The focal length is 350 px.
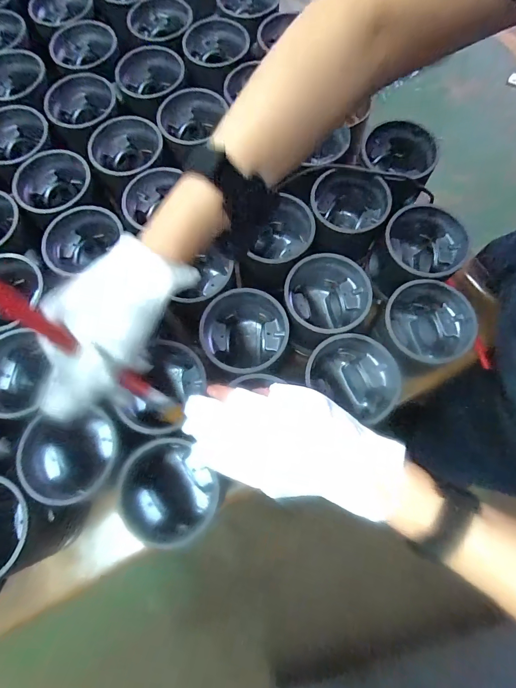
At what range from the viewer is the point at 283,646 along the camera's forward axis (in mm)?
1154

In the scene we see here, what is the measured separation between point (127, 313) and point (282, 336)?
0.560ft

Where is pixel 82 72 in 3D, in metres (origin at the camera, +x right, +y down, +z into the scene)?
(-0.235, -0.364, 0.468)

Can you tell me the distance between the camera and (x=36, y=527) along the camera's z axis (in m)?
0.346

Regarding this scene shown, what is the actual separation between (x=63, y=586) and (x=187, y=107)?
0.610 m

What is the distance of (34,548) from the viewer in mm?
345

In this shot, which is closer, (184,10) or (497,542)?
(497,542)

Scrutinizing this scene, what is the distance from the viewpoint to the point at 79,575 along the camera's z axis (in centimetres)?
39.2

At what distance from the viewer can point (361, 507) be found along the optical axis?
292mm

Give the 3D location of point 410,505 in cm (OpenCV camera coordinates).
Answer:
(12.2, 12.9, 27.9)

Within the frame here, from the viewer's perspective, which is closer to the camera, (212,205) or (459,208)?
(212,205)

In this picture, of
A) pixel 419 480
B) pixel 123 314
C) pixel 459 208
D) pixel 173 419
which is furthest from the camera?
pixel 459 208

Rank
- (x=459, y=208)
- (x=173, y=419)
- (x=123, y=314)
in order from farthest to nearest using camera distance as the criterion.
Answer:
(x=459, y=208)
(x=173, y=419)
(x=123, y=314)

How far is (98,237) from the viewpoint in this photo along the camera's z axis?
44.4cm

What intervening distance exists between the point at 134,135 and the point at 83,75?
0.110 metres

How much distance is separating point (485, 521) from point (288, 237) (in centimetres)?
35.6

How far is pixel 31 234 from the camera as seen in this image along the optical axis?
0.444 metres

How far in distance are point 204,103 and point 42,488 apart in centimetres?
49.5

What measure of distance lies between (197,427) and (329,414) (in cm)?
12.0

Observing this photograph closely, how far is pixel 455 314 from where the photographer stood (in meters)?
0.371

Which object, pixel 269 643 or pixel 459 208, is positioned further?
pixel 459 208

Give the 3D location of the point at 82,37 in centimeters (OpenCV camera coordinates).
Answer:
(-25.6, -44.8, 51.1)

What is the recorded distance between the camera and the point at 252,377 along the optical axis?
1.103 ft
